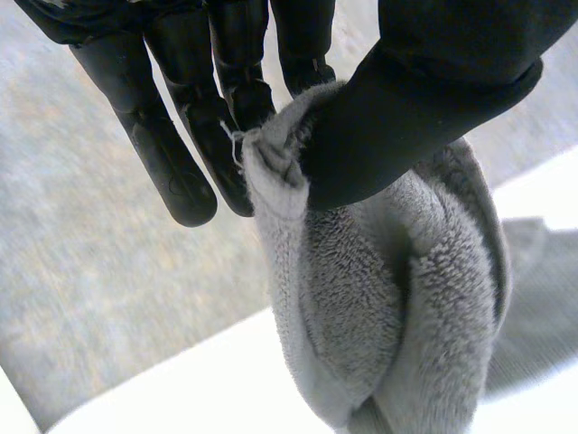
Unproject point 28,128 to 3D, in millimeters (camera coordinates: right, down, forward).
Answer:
(-360, -126, 483)

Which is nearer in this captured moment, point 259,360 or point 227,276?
point 259,360

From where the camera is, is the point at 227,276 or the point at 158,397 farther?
the point at 227,276

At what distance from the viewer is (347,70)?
619 mm

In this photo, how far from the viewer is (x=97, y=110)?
0.506 meters

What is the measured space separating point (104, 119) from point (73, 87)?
58 millimetres

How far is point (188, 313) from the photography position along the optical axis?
0.560 meters

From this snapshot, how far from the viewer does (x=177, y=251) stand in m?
0.551

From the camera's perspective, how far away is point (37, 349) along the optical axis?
50.2 cm

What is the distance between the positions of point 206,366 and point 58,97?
431 millimetres

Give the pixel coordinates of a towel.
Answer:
(397, 299)

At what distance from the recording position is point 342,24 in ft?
1.995

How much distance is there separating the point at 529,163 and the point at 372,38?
433 millimetres

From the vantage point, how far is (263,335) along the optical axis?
52.1cm

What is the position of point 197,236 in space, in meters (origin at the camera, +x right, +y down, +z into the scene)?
(-0.146, 0.026, 0.558)

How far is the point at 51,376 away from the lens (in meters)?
0.509

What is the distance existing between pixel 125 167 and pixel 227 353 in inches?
12.23
